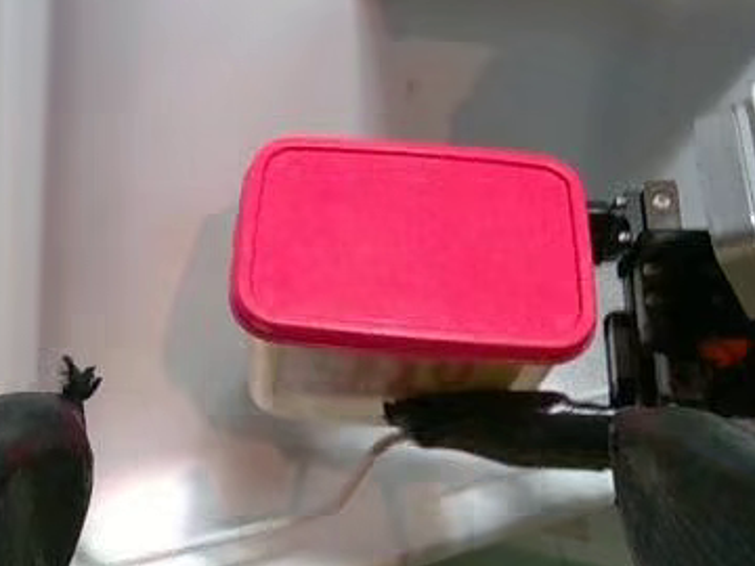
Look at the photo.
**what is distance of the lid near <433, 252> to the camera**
9.0 in

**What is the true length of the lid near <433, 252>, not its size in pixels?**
3.7 in

